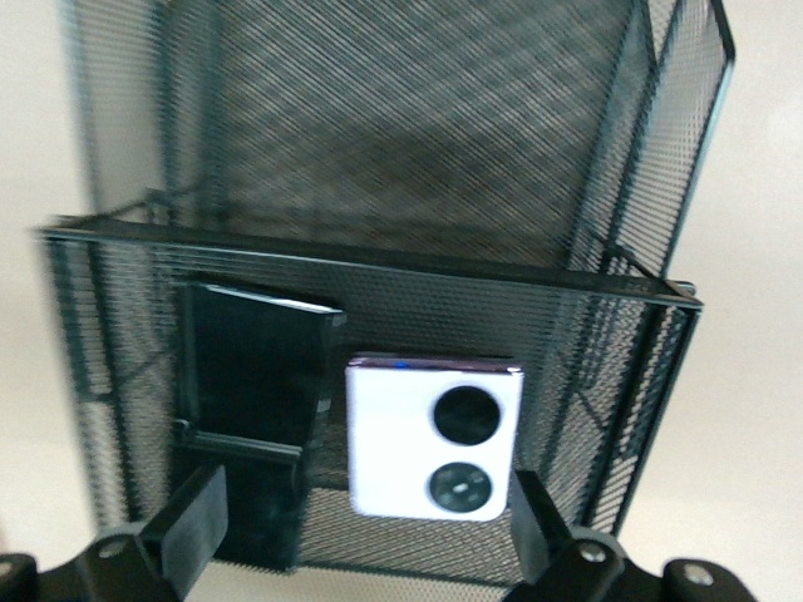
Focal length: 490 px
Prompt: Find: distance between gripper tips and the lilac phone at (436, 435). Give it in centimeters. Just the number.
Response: 6.2

